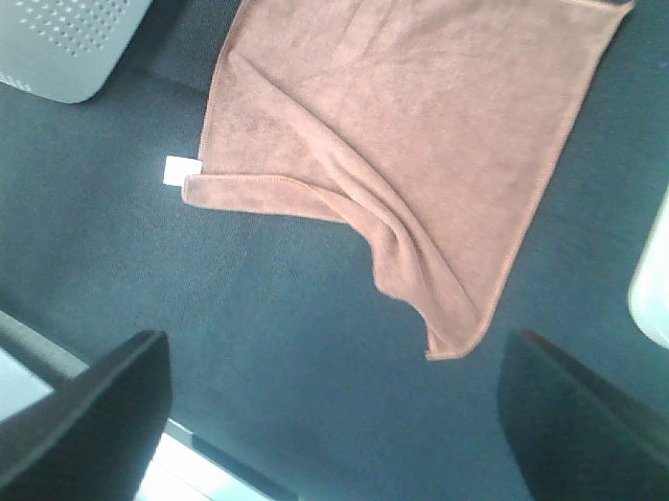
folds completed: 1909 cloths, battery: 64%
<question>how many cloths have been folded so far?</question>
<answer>1909 cloths</answer>
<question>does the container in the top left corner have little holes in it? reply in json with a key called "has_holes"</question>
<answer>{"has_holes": true}</answer>
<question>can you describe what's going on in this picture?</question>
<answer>a pinkish-brown towel is spread on a dark surface, with one corner folded and creased. part of a grey container with small holes shows at the top left, and a smooth white object pokes in at the right edge. two dark, blurry gripper fingers are visible near the bottom corners.</answer>
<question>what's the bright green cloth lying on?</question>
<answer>the cloth is pinkish brown, on a dark surface</answer>
<question>Give an estimate of the distance between the towel near [418, 116] and the surface at [333, 305]. Report lengths in centimeters. Just the number.</question>
<answer>18.5</answer>
